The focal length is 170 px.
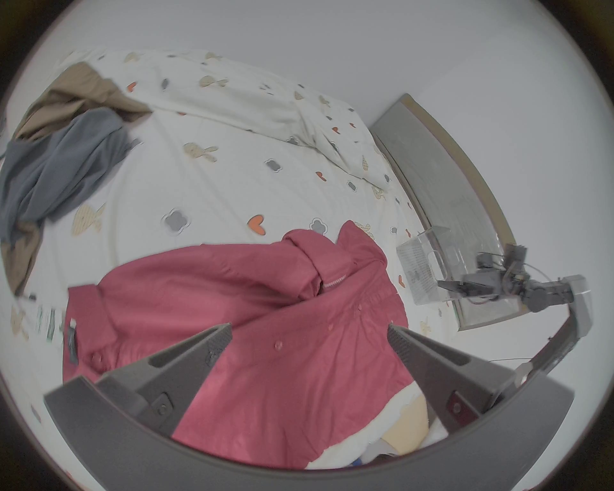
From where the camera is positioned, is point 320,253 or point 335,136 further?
point 335,136

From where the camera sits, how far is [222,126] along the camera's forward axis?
35.8cm

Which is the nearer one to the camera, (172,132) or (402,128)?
(172,132)

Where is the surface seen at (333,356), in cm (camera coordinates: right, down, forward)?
(4.7, 19.5, 25.8)

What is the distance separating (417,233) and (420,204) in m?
0.298

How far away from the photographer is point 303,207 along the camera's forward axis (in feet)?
1.248

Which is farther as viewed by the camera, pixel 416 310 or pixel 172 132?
pixel 416 310

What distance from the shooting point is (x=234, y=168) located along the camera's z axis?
0.324 meters

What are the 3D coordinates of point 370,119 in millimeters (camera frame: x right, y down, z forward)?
(474, -947, 1006)

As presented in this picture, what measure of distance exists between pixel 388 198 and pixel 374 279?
0.459m

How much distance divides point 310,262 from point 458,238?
92.2 cm

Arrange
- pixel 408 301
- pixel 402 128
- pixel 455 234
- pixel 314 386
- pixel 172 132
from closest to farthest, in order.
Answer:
1. pixel 314 386
2. pixel 172 132
3. pixel 408 301
4. pixel 455 234
5. pixel 402 128

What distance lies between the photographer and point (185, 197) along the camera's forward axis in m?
0.244

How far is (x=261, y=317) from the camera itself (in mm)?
212

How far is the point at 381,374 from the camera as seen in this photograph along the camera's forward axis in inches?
11.12

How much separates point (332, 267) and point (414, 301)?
41.2cm

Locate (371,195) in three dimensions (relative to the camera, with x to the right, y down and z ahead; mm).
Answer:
(245, -190, 590)

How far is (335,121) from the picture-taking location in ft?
2.220

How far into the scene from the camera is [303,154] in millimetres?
475

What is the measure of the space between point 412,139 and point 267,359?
1.287 meters

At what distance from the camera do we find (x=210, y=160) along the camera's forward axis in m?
0.299

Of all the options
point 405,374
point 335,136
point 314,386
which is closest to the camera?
point 314,386

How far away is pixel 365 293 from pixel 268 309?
230 mm
